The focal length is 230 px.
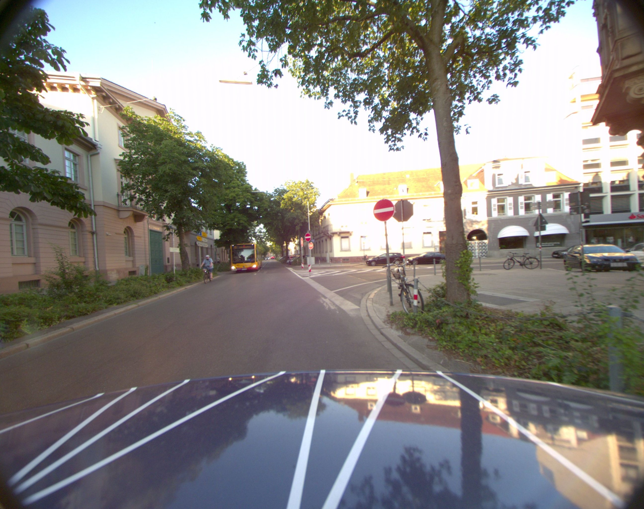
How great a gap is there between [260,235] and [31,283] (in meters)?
45.5

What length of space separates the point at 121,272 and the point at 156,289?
8657 millimetres

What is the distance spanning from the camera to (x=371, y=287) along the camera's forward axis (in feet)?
34.7

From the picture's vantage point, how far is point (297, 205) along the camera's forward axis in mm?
34848

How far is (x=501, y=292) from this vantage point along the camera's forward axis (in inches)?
273

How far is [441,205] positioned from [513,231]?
8.54 m

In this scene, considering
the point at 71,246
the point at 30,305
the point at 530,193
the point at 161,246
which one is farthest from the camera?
the point at 530,193

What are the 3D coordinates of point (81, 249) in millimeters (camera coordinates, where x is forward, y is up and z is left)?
(14524, 489, 15547)

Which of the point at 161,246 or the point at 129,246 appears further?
the point at 161,246

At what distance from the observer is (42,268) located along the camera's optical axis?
463 inches

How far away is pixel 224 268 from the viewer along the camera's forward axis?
2764 centimetres

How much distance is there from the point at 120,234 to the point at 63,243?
419 centimetres

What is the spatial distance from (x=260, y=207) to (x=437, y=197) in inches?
913

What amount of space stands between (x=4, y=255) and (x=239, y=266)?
1385cm

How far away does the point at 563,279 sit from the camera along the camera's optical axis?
29.0ft

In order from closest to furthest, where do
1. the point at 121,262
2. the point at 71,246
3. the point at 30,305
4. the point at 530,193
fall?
the point at 30,305, the point at 71,246, the point at 121,262, the point at 530,193

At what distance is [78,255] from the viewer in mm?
14447

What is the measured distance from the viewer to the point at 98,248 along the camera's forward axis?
15.3m

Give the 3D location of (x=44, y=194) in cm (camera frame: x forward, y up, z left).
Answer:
(534, 146, 659)

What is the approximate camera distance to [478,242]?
94.5ft

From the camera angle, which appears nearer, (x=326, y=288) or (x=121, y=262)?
(x=326, y=288)

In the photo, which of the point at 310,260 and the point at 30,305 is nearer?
the point at 30,305

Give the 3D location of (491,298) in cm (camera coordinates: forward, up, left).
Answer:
(628, -116, -467)
